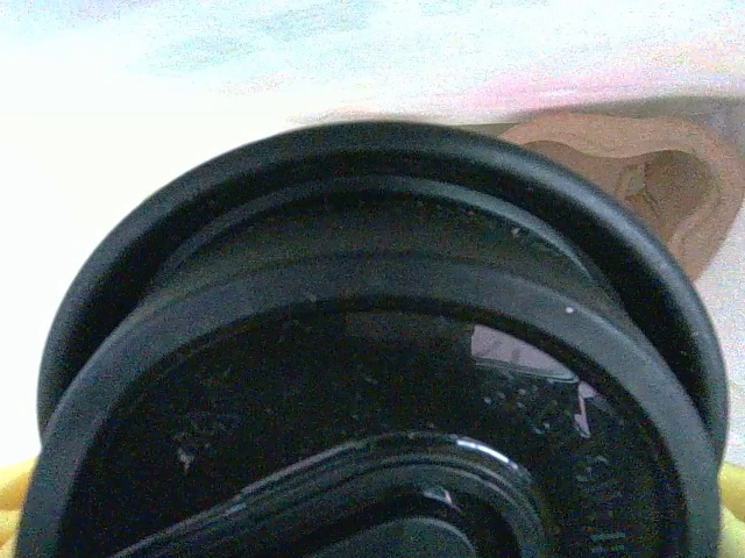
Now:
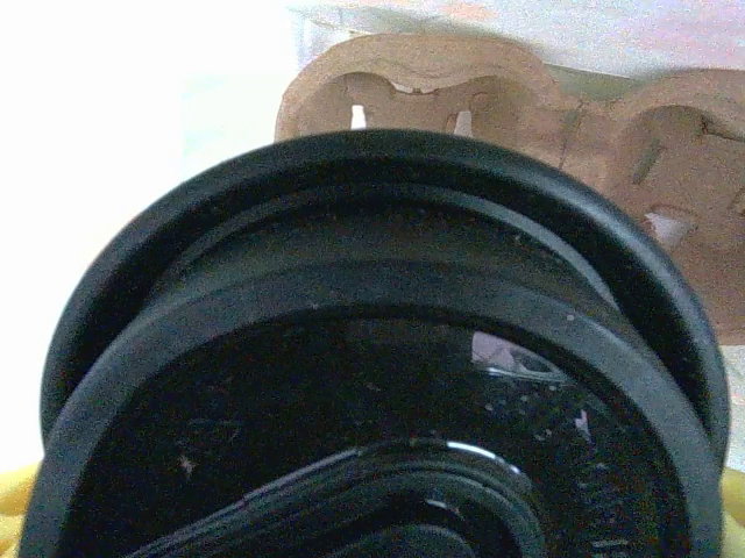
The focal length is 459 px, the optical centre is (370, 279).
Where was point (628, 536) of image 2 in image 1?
on the gripper
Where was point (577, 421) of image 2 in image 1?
moved
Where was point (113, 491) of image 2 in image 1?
on the gripper
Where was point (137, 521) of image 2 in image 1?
on the gripper
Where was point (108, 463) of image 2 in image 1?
on the gripper
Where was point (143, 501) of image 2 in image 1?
on the gripper
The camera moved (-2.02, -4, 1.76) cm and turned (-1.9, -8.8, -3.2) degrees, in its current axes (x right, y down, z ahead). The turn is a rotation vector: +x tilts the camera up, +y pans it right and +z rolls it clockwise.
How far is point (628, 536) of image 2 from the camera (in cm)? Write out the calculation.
Same point in image 1: it moves with the camera, so can't triangulate
Depth: about 6.3 cm
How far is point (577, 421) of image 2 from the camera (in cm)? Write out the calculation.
Same point in image 1: it moved, so can't triangulate
Depth: about 5.7 cm
